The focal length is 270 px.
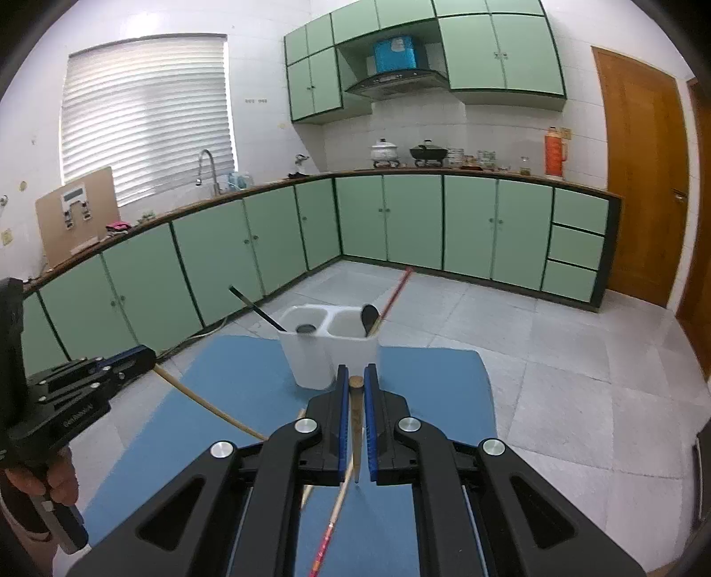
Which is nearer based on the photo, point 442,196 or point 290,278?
point 442,196

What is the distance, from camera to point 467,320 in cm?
145.0

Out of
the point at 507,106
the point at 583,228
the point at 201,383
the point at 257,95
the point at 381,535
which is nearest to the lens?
the point at 381,535

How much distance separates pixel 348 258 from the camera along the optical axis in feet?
8.125

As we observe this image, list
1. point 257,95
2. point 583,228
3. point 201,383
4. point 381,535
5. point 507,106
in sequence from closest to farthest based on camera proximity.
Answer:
point 381,535, point 201,383, point 583,228, point 507,106, point 257,95

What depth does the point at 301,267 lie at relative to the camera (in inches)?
82.13

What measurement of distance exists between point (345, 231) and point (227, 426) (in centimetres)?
212.1

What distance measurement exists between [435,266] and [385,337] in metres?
0.842

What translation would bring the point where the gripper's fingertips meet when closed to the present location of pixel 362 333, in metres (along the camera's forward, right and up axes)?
(0.291, 0.009, -0.011)

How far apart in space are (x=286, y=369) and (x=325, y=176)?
1964mm

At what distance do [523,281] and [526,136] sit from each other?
1157 mm

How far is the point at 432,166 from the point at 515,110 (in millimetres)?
887

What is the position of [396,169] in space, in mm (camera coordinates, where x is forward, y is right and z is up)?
(1791, 295, 955)

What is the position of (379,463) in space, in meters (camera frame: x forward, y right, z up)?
(0.064, 0.007, -0.043)

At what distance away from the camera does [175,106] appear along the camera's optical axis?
1302 mm

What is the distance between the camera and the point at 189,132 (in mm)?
1491

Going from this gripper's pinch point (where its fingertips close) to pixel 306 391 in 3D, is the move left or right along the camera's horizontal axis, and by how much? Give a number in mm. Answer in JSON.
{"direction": "left", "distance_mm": 84}

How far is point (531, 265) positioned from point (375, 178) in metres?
1.279

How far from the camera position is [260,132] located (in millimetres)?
1987

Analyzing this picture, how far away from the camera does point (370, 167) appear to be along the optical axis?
8.070 ft

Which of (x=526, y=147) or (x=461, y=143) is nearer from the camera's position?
(x=526, y=147)

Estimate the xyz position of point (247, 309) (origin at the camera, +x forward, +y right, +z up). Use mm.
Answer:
(1794, -751, -48)

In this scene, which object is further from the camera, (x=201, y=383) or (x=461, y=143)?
(x=461, y=143)

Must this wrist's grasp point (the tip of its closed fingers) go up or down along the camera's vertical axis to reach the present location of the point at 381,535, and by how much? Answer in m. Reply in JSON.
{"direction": "down", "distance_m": 0.223}

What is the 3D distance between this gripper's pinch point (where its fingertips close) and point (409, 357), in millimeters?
382

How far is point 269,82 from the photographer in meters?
1.843

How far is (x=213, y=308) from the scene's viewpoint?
154.4cm
